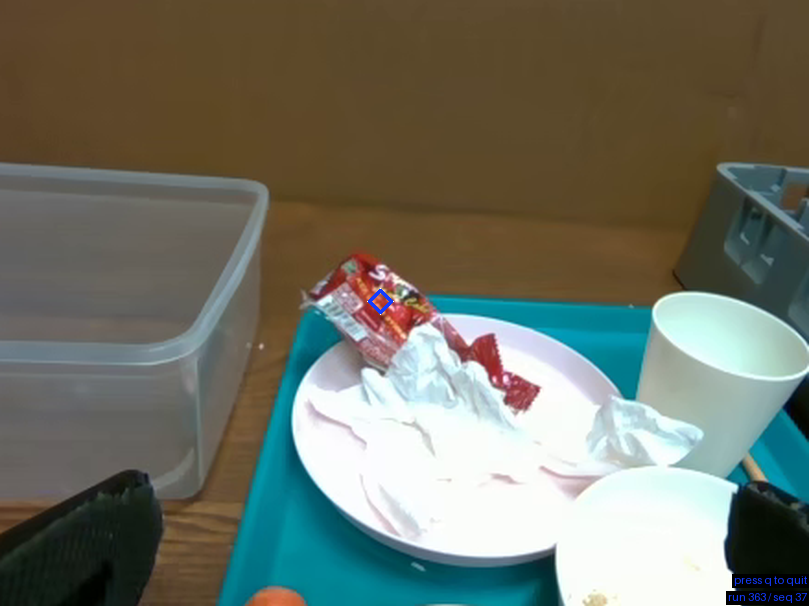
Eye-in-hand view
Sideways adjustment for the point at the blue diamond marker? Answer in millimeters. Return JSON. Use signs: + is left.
{"left_mm": 38}

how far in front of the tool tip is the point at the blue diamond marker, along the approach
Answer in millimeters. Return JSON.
{"value_mm": 239}

